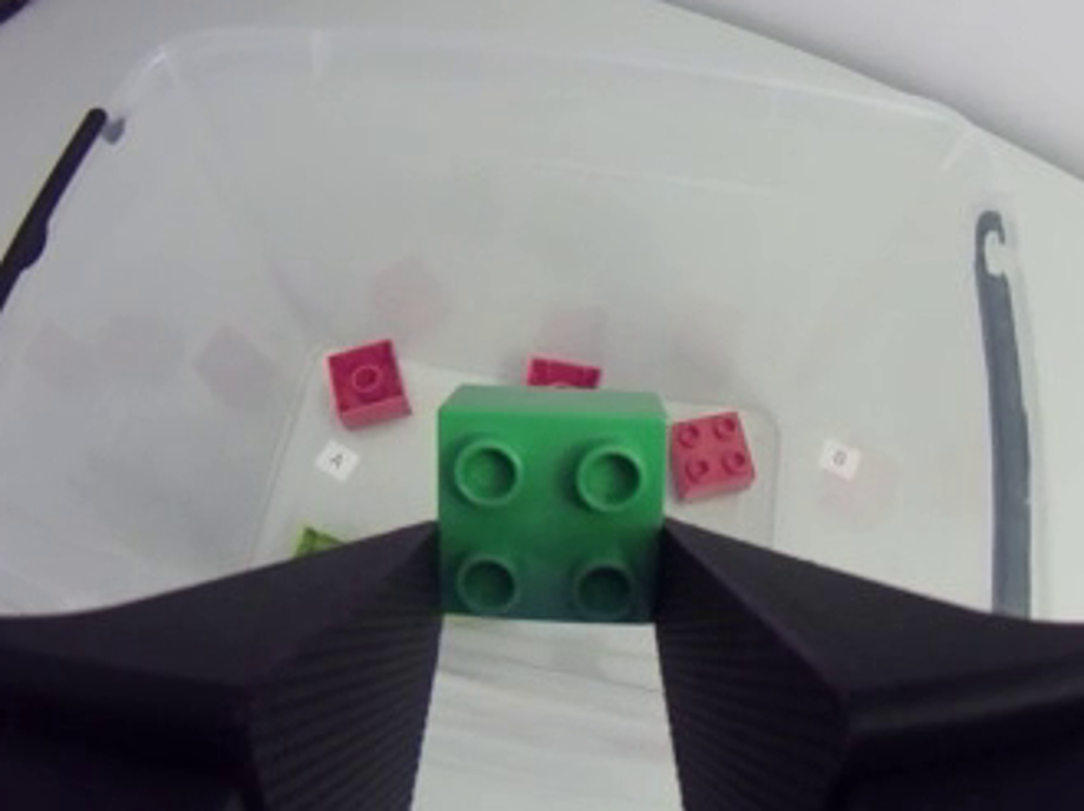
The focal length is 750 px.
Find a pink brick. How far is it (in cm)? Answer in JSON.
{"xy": [706, 443], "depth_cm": 31.1}
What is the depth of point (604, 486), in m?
0.097
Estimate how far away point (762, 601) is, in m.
0.062
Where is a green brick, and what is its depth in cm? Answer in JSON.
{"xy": [555, 450], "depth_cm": 9.7}
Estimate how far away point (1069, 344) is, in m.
0.351
